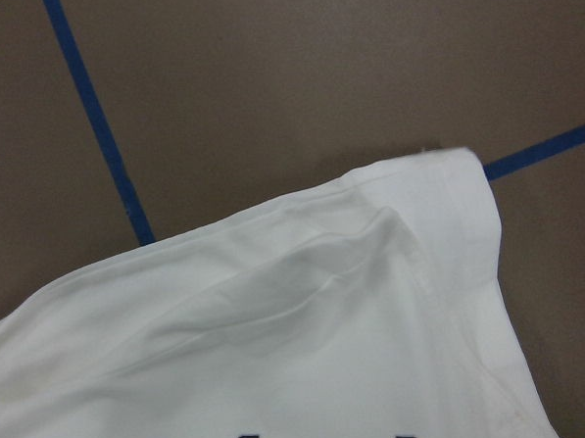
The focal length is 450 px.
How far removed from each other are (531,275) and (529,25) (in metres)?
0.145

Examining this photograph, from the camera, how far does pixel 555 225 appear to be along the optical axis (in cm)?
25.9

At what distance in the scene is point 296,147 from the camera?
26.8 cm

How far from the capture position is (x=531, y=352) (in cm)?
25.6

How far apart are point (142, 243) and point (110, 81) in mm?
102

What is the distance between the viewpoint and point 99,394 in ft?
0.832

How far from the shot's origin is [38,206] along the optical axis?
276 millimetres

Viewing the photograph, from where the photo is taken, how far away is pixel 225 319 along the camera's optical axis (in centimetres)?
25.1

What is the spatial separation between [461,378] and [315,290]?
0.092 meters

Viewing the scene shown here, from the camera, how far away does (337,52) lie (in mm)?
269

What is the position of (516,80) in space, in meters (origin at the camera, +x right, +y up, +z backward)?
(0.130, 0.080, -0.263)

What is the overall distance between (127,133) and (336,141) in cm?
12.7

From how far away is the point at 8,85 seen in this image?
28.0 cm

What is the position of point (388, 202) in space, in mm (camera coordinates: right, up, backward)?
(53, 9, -252)

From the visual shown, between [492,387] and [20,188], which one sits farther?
[20,188]

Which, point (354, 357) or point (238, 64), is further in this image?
point (238, 64)

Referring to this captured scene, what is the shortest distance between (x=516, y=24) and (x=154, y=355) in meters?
0.282

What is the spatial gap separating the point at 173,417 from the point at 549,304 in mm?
221

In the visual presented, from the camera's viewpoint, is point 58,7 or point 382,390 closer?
point 382,390

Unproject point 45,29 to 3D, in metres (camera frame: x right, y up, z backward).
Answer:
(-0.154, 0.118, -0.280)

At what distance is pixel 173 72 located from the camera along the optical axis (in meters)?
0.275
